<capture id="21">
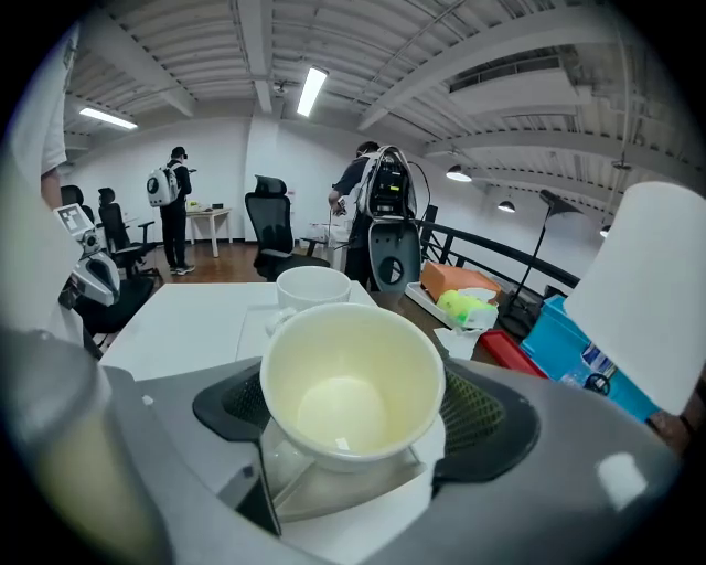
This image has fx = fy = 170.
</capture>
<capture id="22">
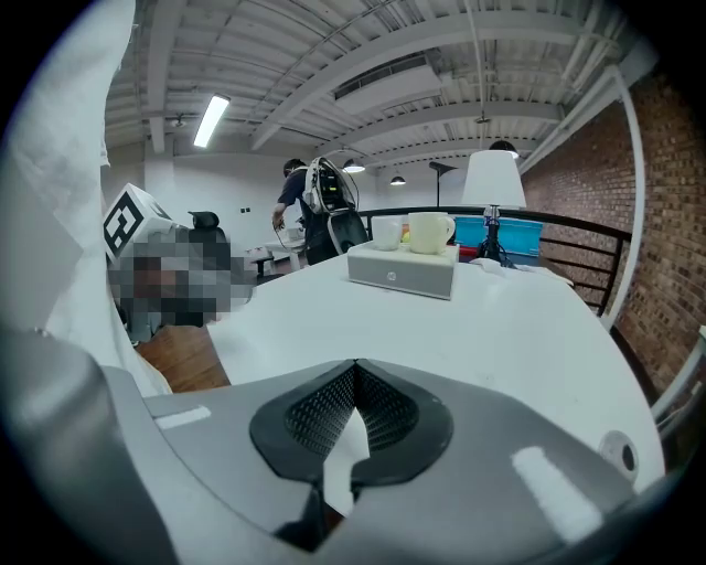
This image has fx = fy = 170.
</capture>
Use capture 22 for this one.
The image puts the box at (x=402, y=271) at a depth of 0.3 m.
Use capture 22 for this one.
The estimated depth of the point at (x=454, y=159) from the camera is 4.0 m.
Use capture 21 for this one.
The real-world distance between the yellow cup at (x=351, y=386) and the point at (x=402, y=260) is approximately 0.9 m.
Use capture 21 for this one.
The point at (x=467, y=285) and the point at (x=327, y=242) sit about 1.4 m from each other.
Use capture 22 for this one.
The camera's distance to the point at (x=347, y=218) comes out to 1.1 m.
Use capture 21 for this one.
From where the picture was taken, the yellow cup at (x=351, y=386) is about 0.1 m away.
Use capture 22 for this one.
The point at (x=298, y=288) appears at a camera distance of 0.4 m.
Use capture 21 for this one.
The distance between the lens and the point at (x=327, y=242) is 1.6 m.
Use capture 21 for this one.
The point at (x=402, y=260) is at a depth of 0.9 m.
